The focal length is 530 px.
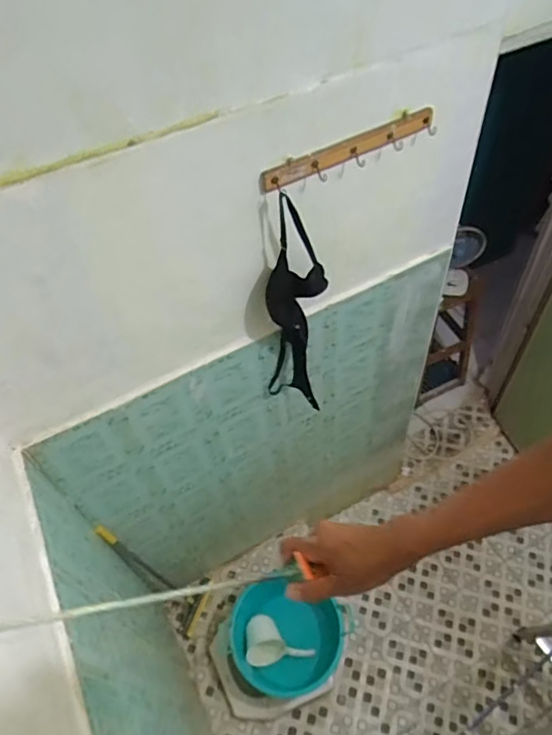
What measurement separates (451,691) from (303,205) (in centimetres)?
198.8

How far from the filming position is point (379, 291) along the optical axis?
4.763 feet

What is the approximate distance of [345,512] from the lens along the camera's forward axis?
2.531 metres

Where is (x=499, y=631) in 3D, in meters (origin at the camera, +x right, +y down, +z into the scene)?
(0.952, 1.126, 2.258)

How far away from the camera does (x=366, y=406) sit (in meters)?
1.877

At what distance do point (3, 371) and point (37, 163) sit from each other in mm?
413

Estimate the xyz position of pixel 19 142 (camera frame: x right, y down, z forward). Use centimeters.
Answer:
(-38.3, -33.6, 79.0)

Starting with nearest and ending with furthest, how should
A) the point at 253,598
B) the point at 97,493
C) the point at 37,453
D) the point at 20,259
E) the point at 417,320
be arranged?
the point at 20,259 → the point at 37,453 → the point at 97,493 → the point at 417,320 → the point at 253,598

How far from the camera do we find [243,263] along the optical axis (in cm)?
114.5

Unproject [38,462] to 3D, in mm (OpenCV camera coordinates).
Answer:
(-558, 224, 1244)

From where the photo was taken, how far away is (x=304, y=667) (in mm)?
1965

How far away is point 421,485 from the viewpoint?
8.552ft

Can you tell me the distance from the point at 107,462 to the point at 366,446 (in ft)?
3.661

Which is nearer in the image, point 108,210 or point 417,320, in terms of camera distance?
point 108,210

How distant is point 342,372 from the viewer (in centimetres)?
164.1

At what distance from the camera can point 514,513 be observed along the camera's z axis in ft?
1.521

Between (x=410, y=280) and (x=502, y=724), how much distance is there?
1782mm

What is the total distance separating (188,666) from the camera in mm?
2050

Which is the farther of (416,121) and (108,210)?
(416,121)

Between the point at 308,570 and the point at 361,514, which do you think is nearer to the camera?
the point at 308,570

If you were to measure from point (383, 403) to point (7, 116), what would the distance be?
1511 millimetres

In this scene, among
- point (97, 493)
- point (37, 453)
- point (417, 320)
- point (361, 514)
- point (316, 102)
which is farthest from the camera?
point (361, 514)

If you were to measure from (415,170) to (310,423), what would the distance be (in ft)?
2.763
